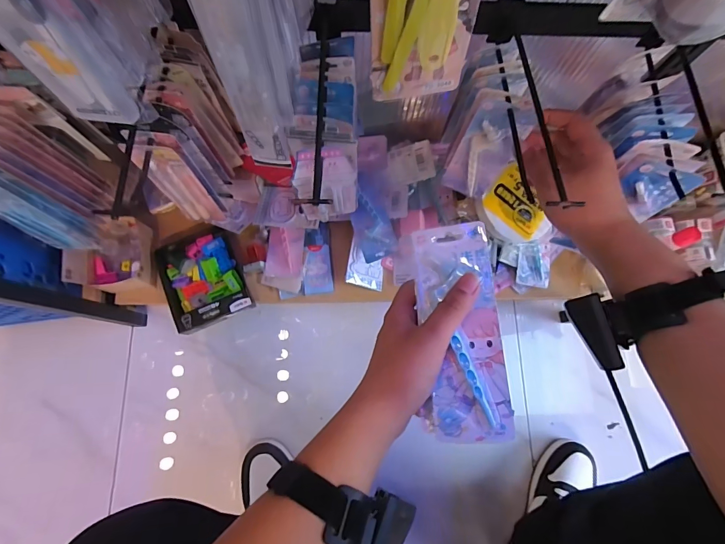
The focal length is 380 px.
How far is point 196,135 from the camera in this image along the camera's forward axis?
42.8cm

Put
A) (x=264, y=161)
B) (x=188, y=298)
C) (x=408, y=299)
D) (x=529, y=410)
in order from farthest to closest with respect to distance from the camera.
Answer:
1. (x=529, y=410)
2. (x=188, y=298)
3. (x=408, y=299)
4. (x=264, y=161)

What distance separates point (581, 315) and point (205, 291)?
56.5cm

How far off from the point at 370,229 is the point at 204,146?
0.293 metres

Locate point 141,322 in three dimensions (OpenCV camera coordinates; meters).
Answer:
(-0.437, 0.099, 0.741)

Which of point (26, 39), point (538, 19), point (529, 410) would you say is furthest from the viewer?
point (529, 410)

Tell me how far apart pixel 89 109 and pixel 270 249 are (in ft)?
1.366

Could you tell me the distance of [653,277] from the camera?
1.040 ft

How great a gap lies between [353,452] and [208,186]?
0.360 metres

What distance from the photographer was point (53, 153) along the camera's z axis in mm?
440

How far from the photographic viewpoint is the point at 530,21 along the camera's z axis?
403 mm

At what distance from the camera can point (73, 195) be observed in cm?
46.8

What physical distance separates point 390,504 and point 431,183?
1.819 feet

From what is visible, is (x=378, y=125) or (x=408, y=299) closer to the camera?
(x=408, y=299)

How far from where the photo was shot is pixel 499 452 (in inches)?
29.22

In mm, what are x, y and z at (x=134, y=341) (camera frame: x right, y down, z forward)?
(-462, 140, 758)

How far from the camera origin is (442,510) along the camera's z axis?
69.4cm

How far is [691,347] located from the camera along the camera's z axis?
0.293m

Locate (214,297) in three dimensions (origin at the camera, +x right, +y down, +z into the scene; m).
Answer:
(-0.259, 0.044, 0.655)

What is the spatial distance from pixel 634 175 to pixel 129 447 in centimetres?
89.3

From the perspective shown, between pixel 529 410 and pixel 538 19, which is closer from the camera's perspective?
pixel 538 19

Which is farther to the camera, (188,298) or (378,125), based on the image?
(378,125)

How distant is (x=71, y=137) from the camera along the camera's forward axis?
1.502ft
